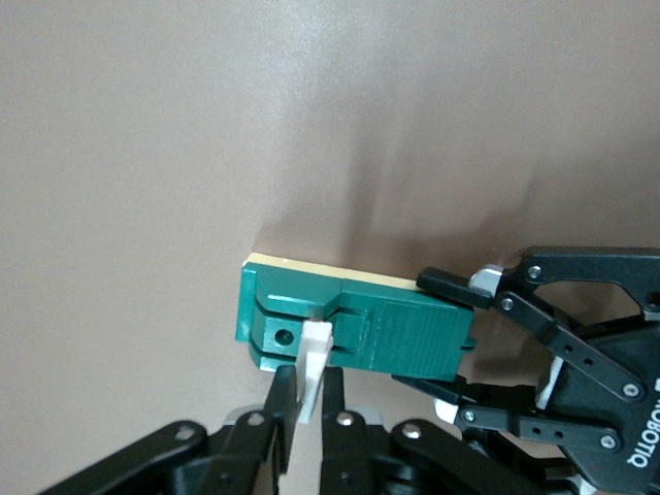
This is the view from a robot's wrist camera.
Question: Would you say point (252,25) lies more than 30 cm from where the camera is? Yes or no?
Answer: No.

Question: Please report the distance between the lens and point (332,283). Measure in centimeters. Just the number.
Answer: 20.1

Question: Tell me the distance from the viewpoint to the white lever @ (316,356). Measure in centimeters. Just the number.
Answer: 16.1

